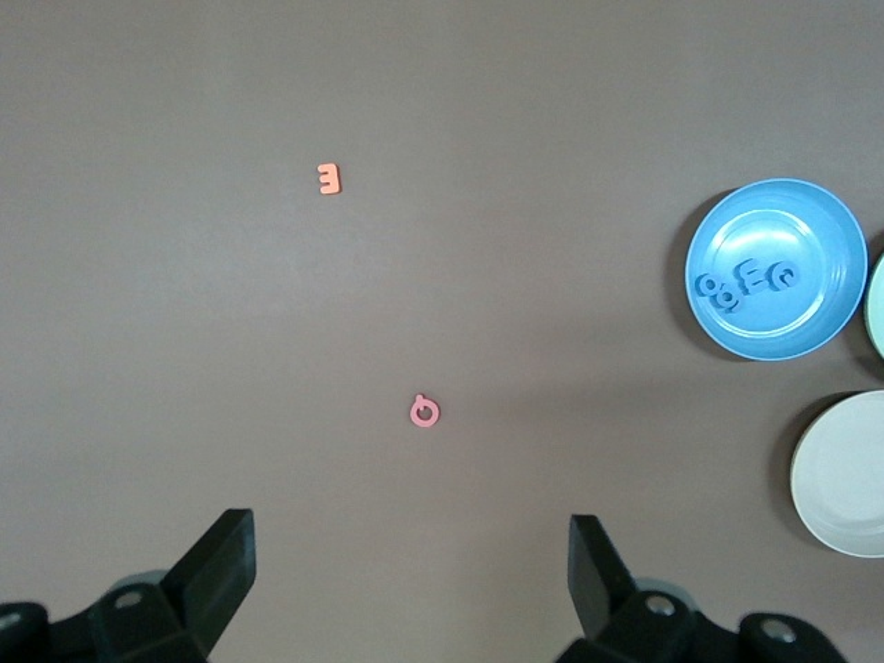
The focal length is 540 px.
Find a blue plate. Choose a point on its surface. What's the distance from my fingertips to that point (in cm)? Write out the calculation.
Where the fingertips would meet: pixel (412, 539), depth ≈ 16.4 cm
Blue plate: pixel (778, 258), depth ≈ 59.4 cm
Forward = object depth − fingertip depth = 59.4 − 16.4 = 43.0 cm
Right of the fingertips ≈ 38.2 cm
Down from the fingertips ≈ -15.0 cm
Total distance = √(forward² + right² + down²) = √(43.0² + 38.2² + (-15.0)²) = 59.4 cm
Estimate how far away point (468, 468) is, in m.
0.629
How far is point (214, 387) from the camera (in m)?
0.620
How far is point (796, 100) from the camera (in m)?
0.584
